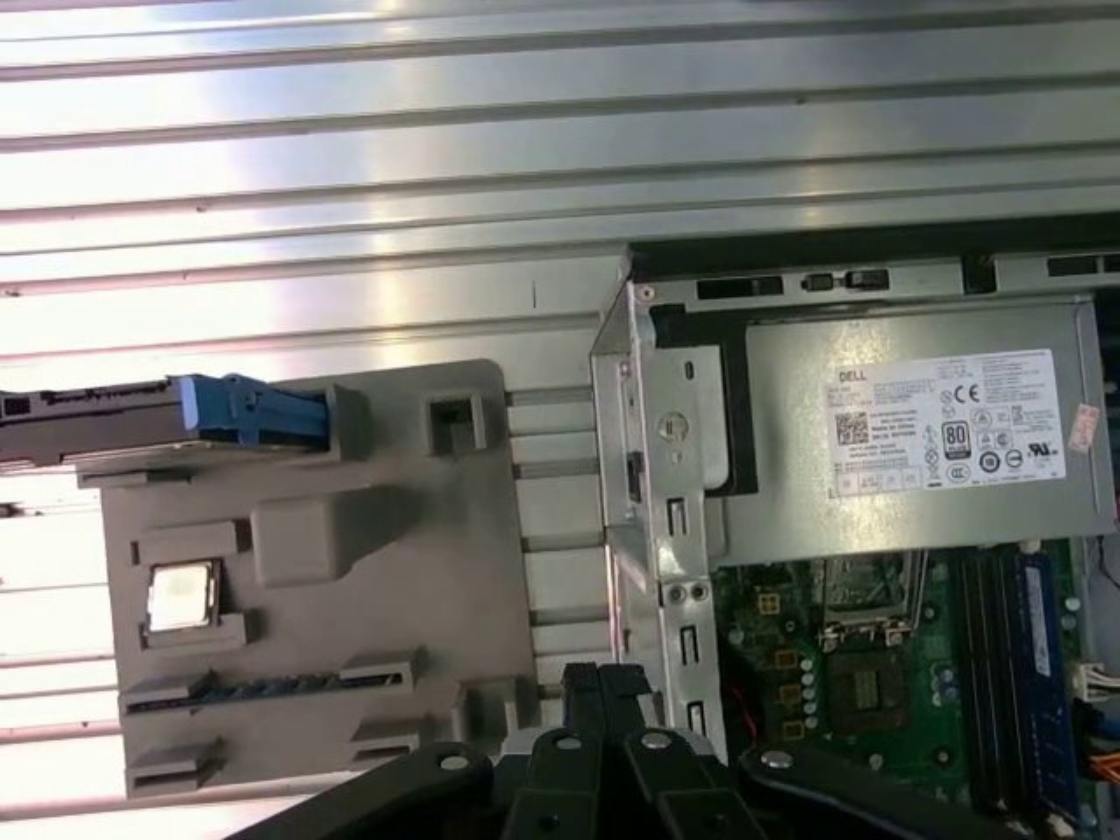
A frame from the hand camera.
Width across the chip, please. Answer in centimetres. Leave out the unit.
3.5
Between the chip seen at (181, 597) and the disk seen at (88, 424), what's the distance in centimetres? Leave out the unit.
16.6
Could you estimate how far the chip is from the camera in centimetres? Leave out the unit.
35.3
